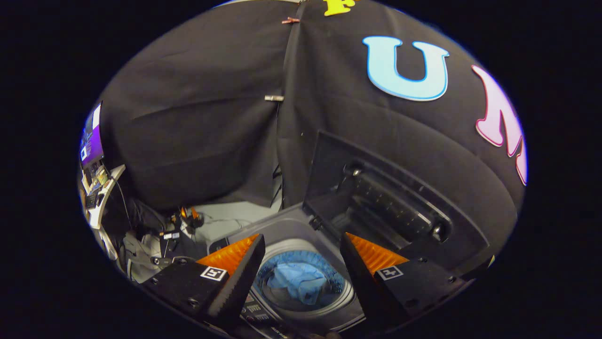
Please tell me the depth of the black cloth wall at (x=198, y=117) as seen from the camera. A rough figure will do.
Estimated at 0.61 m.
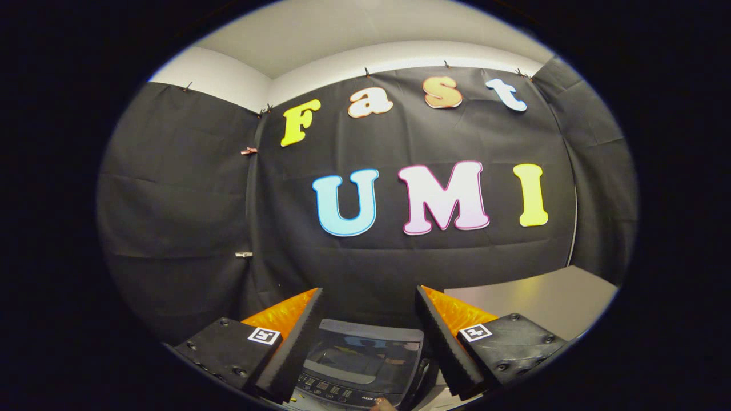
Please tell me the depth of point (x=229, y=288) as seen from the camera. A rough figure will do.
Estimated at 0.75 m.
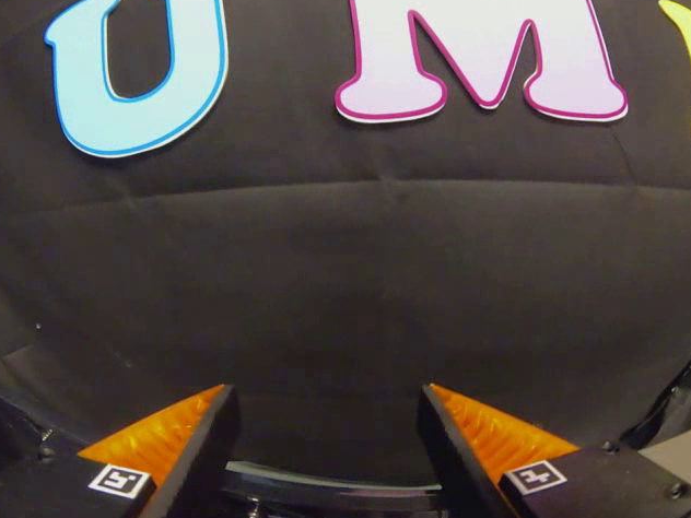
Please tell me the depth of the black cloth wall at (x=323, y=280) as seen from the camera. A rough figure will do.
Estimated at 0.44 m.
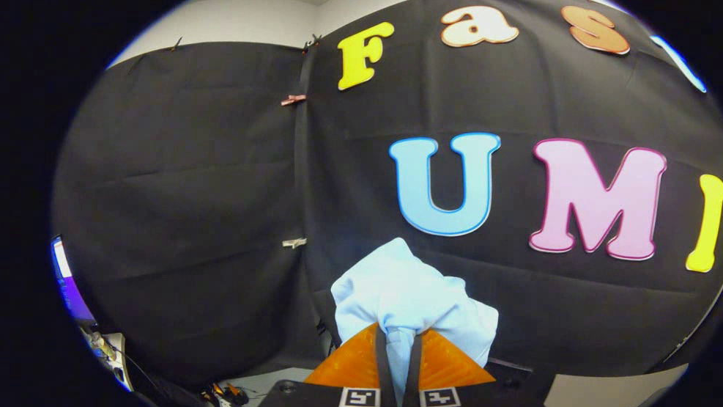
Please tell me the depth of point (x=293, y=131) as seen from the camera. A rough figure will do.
Estimated at 1.10 m.
